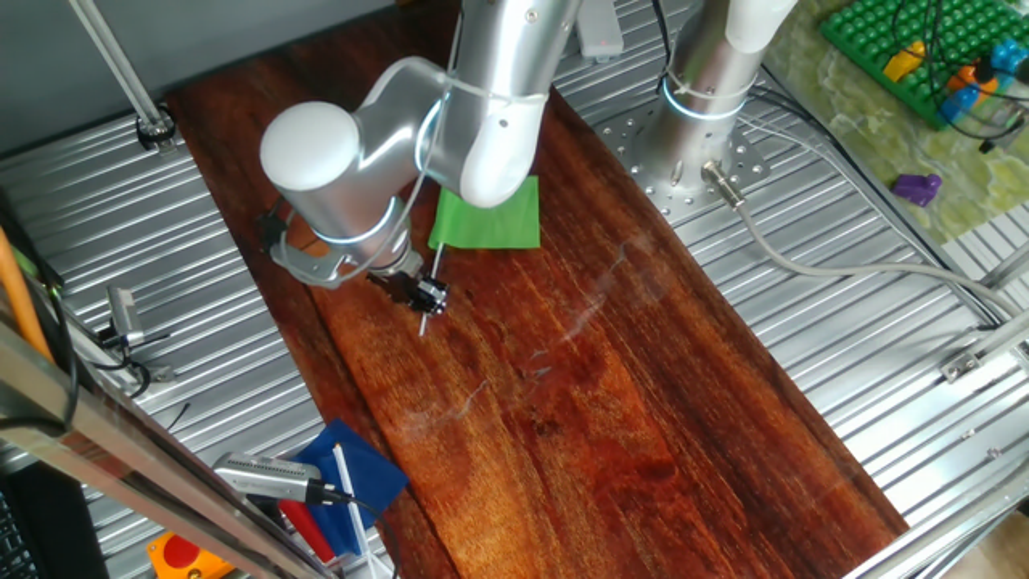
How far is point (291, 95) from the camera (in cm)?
67.2
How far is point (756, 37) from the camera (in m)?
0.94
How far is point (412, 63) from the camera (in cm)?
74.2
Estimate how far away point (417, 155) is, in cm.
72.7
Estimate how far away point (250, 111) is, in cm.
67.8
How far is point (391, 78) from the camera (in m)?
0.73
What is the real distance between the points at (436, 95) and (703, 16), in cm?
43.4
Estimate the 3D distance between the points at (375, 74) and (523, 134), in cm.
16.3
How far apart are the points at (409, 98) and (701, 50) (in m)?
0.47
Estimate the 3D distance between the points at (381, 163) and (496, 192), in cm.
11.4
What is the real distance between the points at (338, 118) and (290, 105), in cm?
4.5
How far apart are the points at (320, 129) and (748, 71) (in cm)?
62.1
